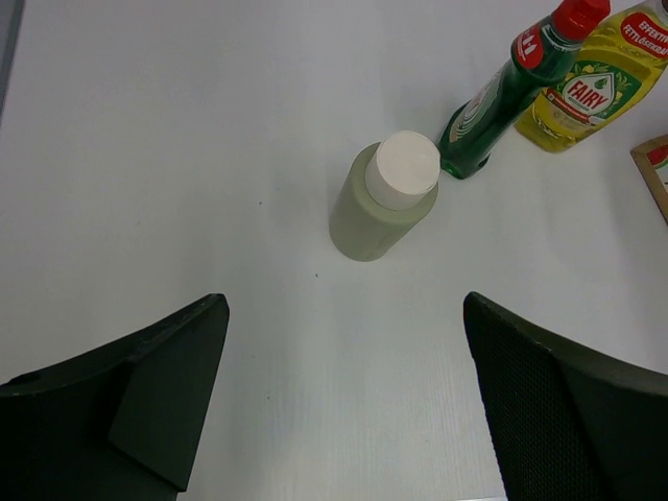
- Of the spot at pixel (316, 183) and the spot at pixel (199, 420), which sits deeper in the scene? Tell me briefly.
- The spot at pixel (316, 183) lies farther out.
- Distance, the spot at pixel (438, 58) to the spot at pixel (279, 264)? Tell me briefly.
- About 31.9cm apart.
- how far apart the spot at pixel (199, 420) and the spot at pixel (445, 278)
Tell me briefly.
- roughly 32.9cm
